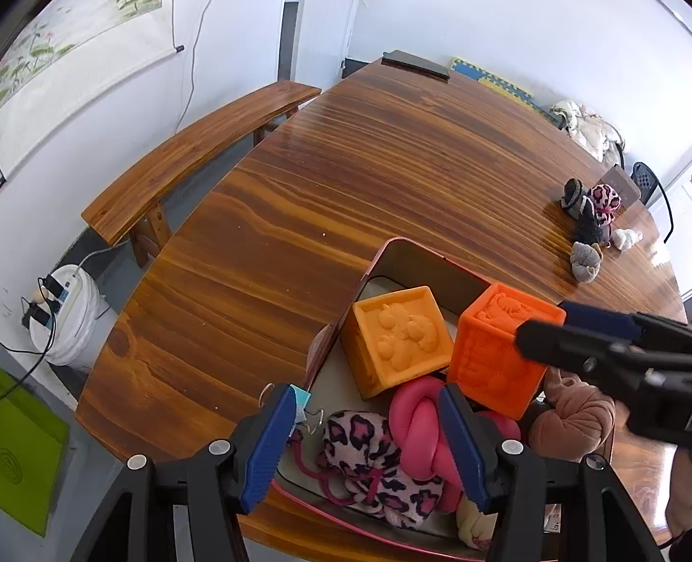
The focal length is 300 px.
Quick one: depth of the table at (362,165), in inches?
I'd estimate 12.0 in.
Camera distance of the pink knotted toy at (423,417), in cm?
Maybe 14.4 cm.
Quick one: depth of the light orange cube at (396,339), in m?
The light orange cube at (396,339) sits about 0.157 m away.
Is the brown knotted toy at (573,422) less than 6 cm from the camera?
Nope.
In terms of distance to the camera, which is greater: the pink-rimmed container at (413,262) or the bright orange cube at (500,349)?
The pink-rimmed container, by depth.
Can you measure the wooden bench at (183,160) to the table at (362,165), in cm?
Just about 62.5 cm.
